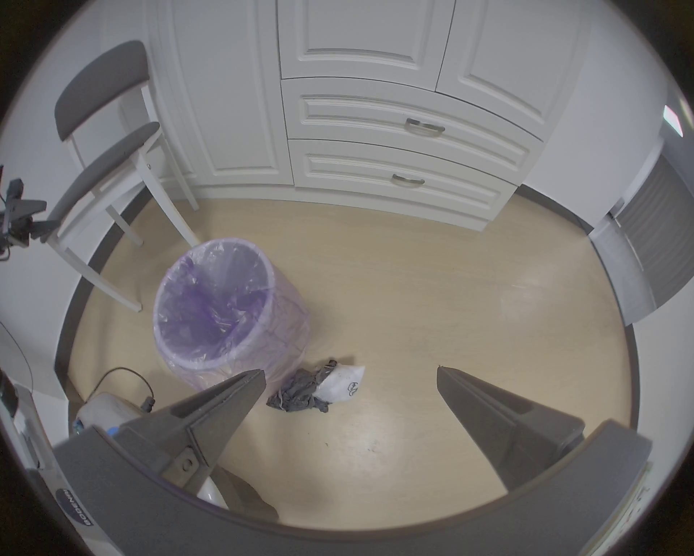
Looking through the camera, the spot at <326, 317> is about 0.492 m away.
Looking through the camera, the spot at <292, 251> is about 0.595 m away.
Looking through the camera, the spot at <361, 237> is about 0.641 m away.
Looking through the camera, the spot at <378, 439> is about 0.347 m away.
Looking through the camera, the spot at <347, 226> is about 0.661 m away.
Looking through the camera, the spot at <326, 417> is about 0.369 m away.
